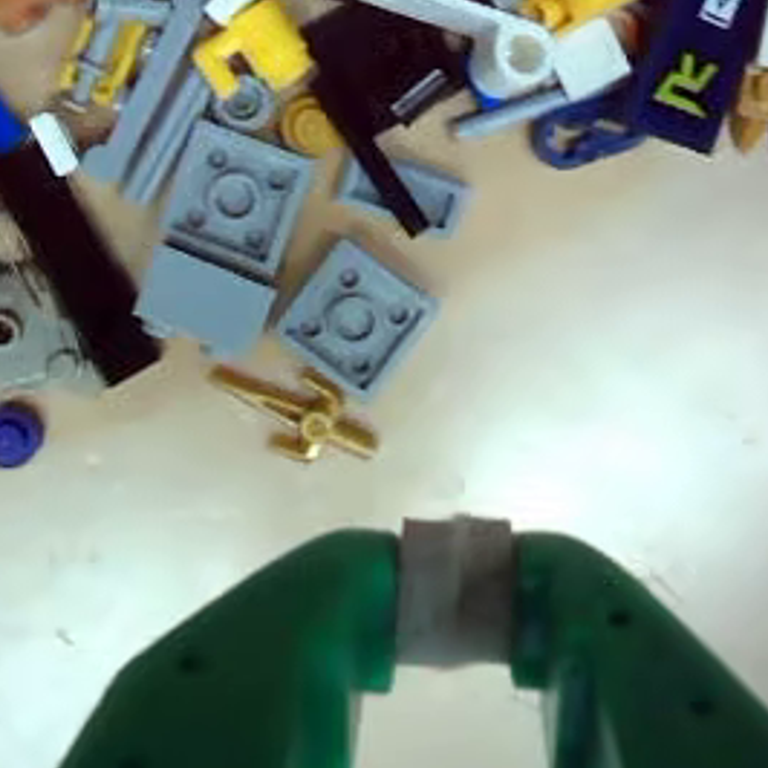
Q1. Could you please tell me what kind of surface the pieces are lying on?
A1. They are lying on a pale, off-white surface that looks smooth and a little shiny.

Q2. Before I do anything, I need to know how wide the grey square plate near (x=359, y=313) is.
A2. 17 millimetres.

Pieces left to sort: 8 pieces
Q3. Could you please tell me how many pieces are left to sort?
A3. 8 pieces

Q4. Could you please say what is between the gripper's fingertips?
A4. A grey block-like piece

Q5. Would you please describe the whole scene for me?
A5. Many small plastic building pieces in grey, black, yellow, blue, white and gold are piled across the top of a pale surface. A gold piece lies near the edge of the pile, and the lower right of the surface is mostly clear. Two green gripper fingers reach in from the bottom with a grey block between their tips.

